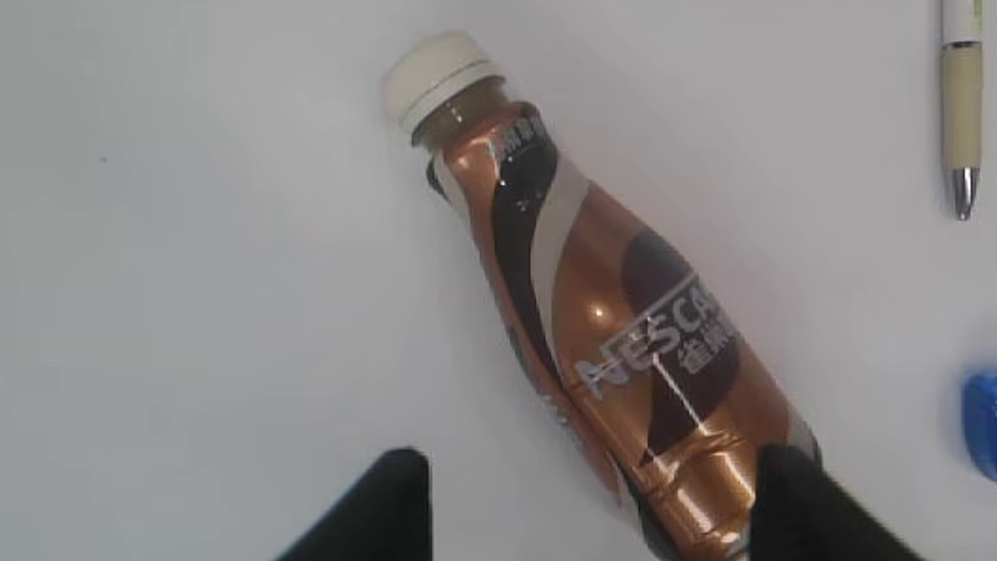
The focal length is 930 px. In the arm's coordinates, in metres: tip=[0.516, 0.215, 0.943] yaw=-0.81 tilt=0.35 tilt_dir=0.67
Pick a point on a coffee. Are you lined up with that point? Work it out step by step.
Coffee: pixel (599, 337)
Spot straight below the gripper: (566, 381)
Error right in the picture ≈ 0.009 m
Error up in the picture ≈ 0.012 m
Picture right, in the arm's axes = (cos(yaw), sin(yaw)) = (cos(-0.81), sin(-0.81)) = (0.689, -0.724)
Picture up, in the arm's axes = (-sin(yaw), cos(yaw)) = (0.724, 0.689)
Move = error right * picture right + error up * picture up = 0.009 * (0.689, -0.724) + 0.012 * (0.724, 0.689) = (0.015, 0.002) m
Goal = tip + move = (0.516, 0.215) + (0.015, 0.002) = (0.531, 0.217) m
Distance to move = sqrt(0.015^2 + 0.002^2) = 0.015 m
Lined up (within 0.02 m)? 0.015 < 0.02, so yes
